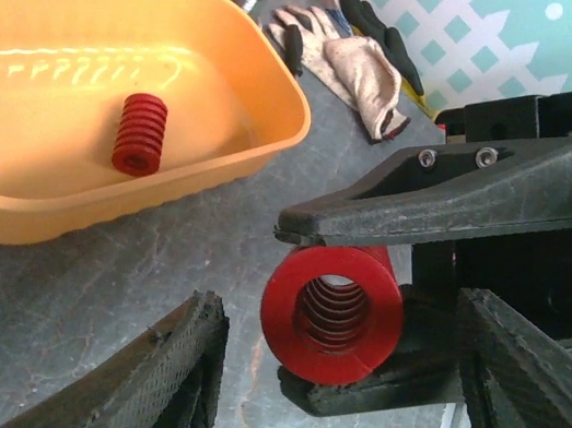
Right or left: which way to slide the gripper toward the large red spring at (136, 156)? left
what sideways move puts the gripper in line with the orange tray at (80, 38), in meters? 0.202 left
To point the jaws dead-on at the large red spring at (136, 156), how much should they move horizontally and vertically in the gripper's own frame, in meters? 0.143 left, then 0.036 down
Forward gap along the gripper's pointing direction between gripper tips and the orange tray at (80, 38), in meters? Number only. 0.260
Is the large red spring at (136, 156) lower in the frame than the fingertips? no
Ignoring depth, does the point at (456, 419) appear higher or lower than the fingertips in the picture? lower
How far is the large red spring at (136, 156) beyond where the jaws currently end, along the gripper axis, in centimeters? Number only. 19.3
